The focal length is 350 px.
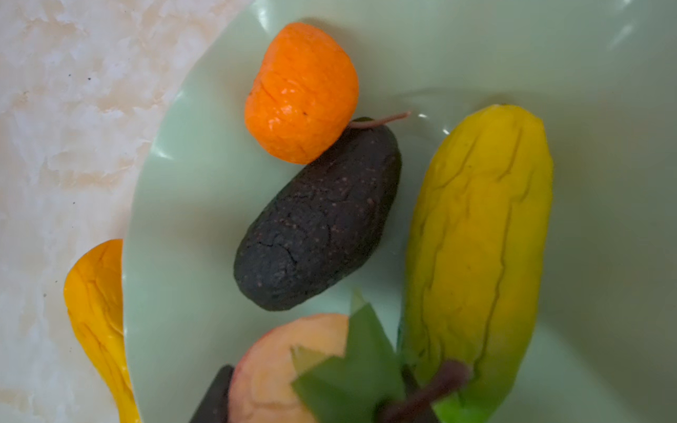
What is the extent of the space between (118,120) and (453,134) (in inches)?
8.49

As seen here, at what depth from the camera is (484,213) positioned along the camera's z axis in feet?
0.419

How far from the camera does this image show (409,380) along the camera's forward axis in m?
0.092

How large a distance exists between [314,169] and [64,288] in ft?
0.485

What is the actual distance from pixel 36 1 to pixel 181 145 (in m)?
0.239

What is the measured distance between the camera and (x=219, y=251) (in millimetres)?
166

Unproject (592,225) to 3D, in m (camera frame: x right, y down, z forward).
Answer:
(0.098, 0.004, 0.147)

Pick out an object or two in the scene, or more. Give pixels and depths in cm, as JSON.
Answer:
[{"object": "leafy pink strawberry", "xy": [271, 386], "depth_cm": 7.3}]

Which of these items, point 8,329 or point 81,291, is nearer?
point 81,291

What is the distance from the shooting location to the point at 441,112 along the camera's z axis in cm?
17.1

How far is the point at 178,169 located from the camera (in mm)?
154

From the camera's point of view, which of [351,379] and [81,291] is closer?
[351,379]

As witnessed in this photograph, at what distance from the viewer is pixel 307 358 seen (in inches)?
2.99

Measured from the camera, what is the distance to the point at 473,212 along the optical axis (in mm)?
129

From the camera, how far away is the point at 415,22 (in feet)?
0.463

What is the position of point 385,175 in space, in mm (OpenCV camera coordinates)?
(19, -15, 149)

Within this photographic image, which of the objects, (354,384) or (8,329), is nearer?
(354,384)

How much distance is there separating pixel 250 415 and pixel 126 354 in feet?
0.344
